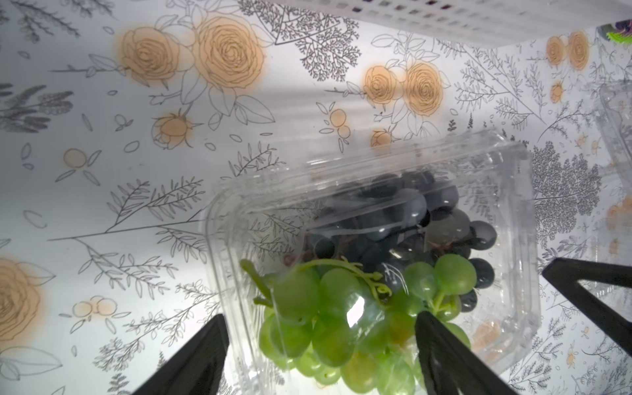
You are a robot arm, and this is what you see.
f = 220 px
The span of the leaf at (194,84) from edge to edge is 1.5 centimeters.
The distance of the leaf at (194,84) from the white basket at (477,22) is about 18.0 centimeters.
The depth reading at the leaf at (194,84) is 13.1 centimeters.
